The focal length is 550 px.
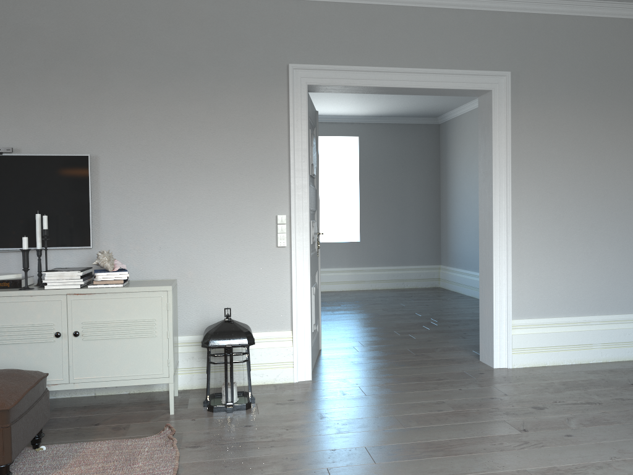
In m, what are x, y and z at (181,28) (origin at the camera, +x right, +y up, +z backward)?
(-0.90, 1.37, -3.67)

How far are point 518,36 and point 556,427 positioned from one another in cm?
276

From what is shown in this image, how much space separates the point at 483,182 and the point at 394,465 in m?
2.42

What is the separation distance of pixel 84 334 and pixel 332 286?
573cm

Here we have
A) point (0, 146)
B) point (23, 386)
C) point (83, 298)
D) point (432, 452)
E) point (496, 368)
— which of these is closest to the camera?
point (23, 386)

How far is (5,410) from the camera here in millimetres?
2229

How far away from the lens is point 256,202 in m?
3.78

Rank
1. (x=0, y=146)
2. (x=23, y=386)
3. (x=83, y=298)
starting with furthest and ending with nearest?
(x=0, y=146) → (x=83, y=298) → (x=23, y=386)

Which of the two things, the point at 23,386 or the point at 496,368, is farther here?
the point at 496,368

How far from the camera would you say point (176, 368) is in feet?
11.1

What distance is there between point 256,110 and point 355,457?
2316 mm

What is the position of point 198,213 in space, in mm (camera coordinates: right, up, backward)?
(-798, 137, -3714)

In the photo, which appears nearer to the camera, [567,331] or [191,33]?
[191,33]

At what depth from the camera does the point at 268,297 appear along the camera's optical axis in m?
3.81

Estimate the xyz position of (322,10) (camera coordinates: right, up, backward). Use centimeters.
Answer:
(5, 156, -383)

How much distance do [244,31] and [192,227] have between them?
1.38 metres

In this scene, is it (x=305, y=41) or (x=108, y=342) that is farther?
(x=305, y=41)

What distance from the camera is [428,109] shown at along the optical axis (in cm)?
816

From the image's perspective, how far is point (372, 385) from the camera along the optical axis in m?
3.73

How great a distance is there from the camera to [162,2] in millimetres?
3640

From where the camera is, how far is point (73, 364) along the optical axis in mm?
3105

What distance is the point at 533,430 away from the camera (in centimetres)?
290

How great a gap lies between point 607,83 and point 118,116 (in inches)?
142
